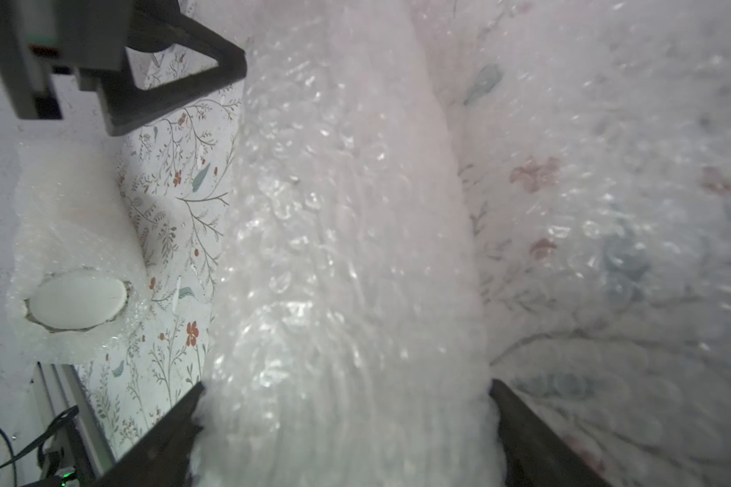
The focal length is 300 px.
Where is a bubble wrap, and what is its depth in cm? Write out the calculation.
Location: (74, 232)
Edge pixels: (14, 248), (142, 258)
Apparent size = √((142 - 14)² + (258 - 248)²) = 128 px
Actual size ≈ 11.5 cm
Depth = focal length × actual size / apparent size = 300 × 11.5 / 128 = 27.0 cm
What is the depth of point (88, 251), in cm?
25.3
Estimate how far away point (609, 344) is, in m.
0.098
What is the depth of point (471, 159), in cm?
13.8
